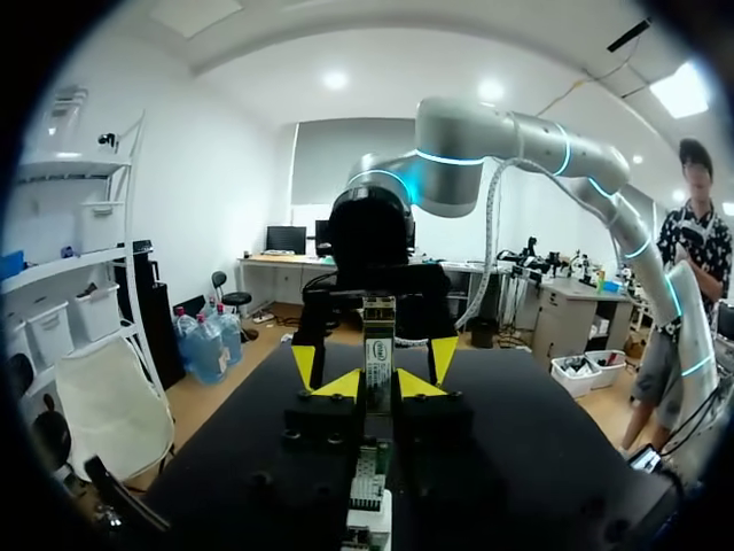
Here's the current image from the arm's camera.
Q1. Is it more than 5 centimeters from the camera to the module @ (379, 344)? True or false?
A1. True.

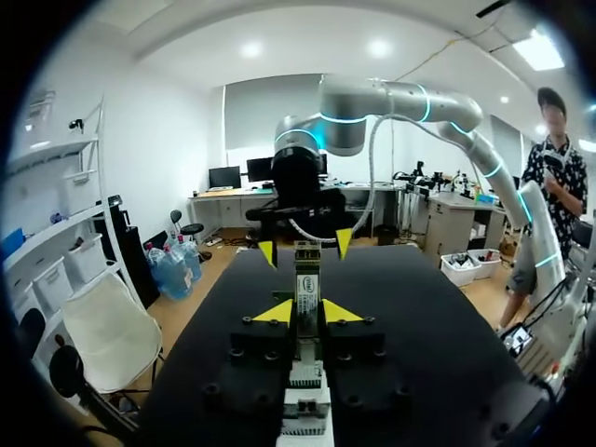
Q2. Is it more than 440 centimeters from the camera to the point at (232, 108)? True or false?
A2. False.

